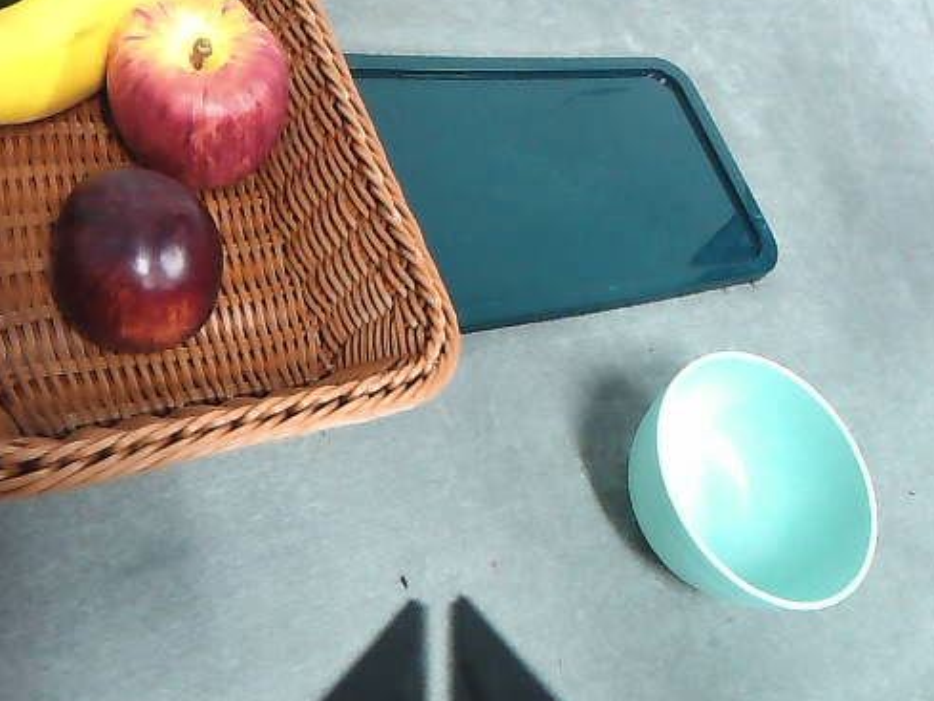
Query: In the camera's view, which direction should the gripper travel to reach the yellow banana, right or left?
Result: left
Query: An arrow drawn on the photo from the red apple to the yellow banana points which way horizontally, right or left?
Result: left
